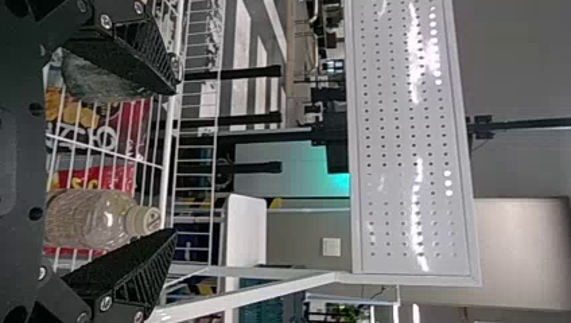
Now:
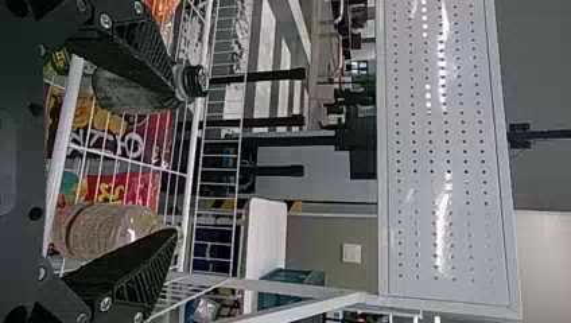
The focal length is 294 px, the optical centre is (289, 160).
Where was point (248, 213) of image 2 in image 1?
[227, 210]
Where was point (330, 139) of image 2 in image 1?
[307, 134]
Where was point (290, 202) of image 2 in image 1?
[269, 199]
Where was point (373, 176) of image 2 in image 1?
[349, 170]
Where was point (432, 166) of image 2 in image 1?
[399, 150]
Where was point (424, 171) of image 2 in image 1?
[392, 155]
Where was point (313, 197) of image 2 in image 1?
[291, 193]
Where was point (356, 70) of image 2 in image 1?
[332, 69]
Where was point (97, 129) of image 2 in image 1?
[67, 123]
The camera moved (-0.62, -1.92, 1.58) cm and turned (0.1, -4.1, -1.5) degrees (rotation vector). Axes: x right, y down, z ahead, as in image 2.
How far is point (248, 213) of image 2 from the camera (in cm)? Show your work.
In image 1: (227, 210)
Lens distortion: small
Corrected for the turn = (227, 210) rotated by (-0.1, 4.1, 1.5) degrees = (247, 209)
Disparity in y = 209 − 213 = -4 px, too small to triangulate
Depth ≈ 119.7 cm
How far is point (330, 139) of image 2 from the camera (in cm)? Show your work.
In image 1: (307, 134)
Lens distortion: small
Corrected for the turn = (307, 134) rotated by (-0.1, 4.1, 1.5) degrees = (329, 135)
Disparity in y = 135 − 139 = -4 px, too small to triangulate
Depth ≈ 145.4 cm
